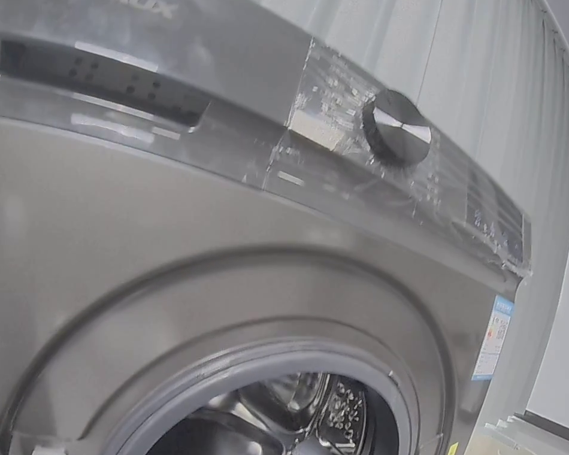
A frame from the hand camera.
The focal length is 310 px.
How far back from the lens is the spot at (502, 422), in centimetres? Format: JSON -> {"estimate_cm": 148.6}
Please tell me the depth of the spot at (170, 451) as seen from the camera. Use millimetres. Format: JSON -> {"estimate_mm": 432}
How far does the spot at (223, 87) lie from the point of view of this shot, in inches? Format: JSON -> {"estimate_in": 7.0}
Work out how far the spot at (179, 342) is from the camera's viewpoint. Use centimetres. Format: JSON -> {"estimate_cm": 18.5}
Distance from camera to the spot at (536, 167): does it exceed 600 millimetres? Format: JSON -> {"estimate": true}
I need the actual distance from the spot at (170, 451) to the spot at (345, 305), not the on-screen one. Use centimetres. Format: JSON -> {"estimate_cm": 44.4}
